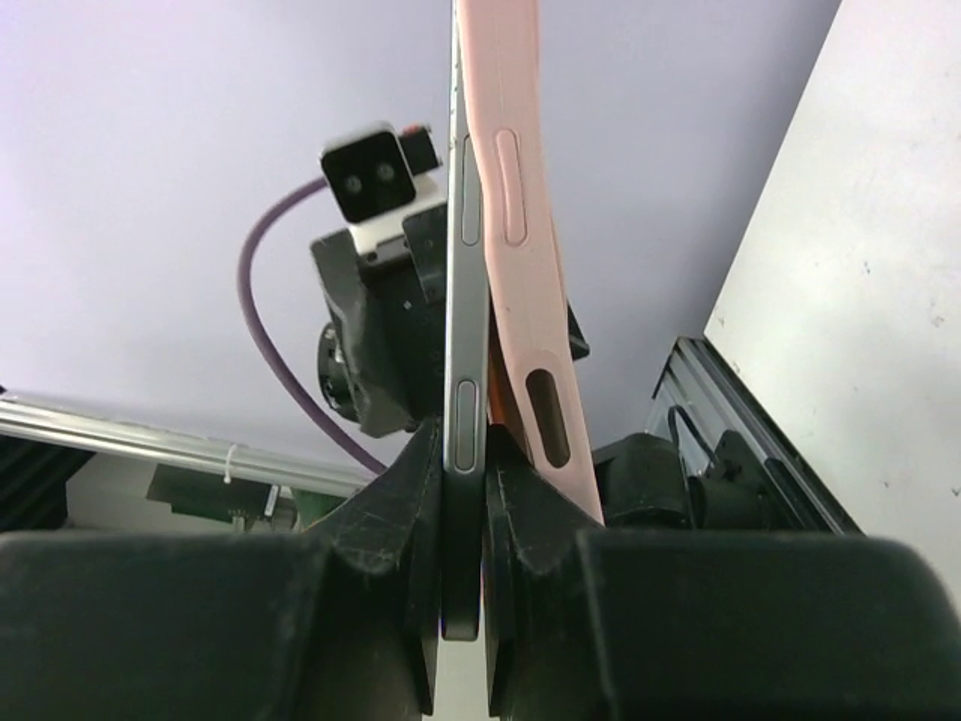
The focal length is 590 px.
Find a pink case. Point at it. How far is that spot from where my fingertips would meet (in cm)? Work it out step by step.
Where the fingertips would meet: at (465, 433), depth: about 14.9 cm
Pink case: at (499, 30), depth: about 9.7 cm
Ahead = object depth - fingertip depth = 9.7 - 14.9 = -5.2 cm
Right of the fingertips: about 0.7 cm
Down from the fingertips: about -7.3 cm
Total distance = sqrt(ahead^2 + right^2 + down^2) = sqrt((-5.2)^2 + 0.7^2 + (-7.3)^2) = 9.0 cm
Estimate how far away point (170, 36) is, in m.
0.578
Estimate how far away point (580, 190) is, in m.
0.661
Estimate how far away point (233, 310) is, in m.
0.715
